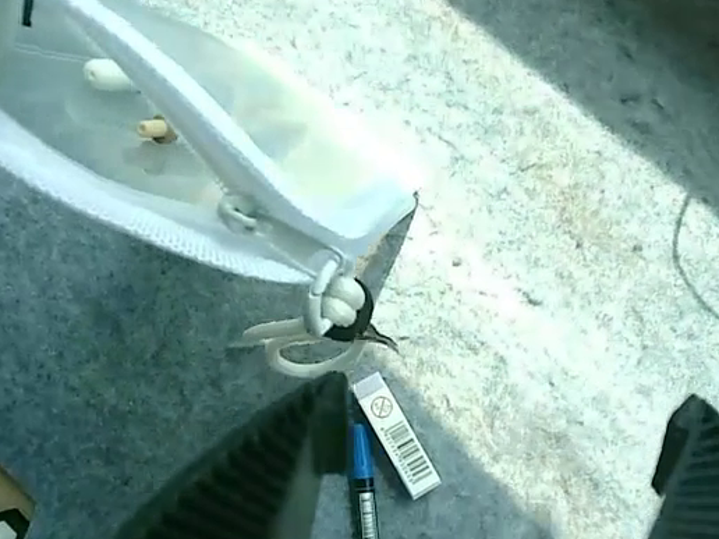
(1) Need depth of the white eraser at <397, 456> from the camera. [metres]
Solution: 0.286 m
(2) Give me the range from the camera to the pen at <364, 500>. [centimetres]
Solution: 28.7 cm
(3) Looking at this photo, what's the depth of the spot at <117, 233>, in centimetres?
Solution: 32.6 cm
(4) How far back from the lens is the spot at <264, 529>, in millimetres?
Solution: 88 mm
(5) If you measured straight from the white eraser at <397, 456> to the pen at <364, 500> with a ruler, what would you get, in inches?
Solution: 1.0 in
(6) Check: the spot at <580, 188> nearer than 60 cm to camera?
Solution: yes
